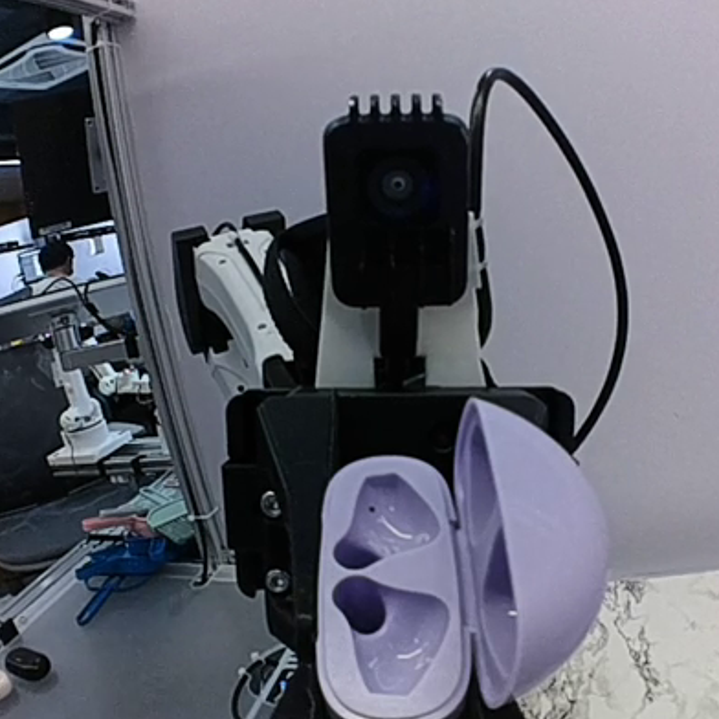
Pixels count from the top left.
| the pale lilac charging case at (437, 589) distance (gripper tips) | 2.4 cm |
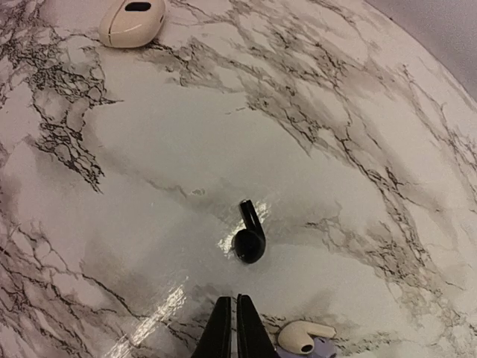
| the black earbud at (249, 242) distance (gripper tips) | 3.4 cm |
